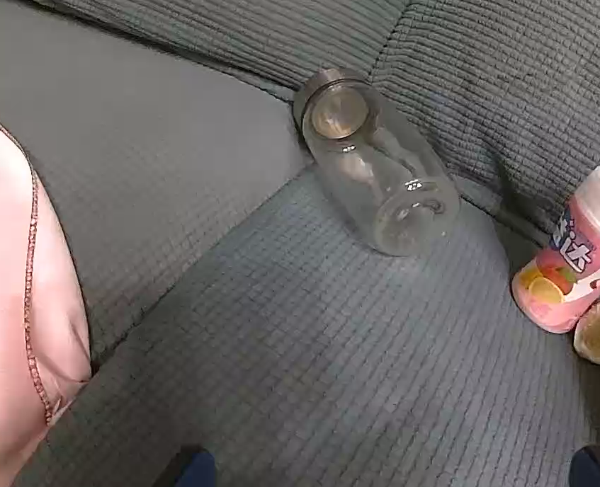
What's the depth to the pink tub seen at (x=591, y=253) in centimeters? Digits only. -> 20.8
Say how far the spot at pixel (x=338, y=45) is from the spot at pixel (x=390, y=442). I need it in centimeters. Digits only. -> 28.5
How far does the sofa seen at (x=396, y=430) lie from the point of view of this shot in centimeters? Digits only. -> 17.5
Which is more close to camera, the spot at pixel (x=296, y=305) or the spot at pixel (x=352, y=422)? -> spot at pixel (x=352, y=422)
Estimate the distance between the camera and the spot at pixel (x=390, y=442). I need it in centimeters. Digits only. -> 17.0
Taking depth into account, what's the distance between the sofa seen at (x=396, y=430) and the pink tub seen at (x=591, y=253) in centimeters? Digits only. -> 15.1
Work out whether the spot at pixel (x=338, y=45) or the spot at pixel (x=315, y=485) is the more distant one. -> spot at pixel (x=338, y=45)
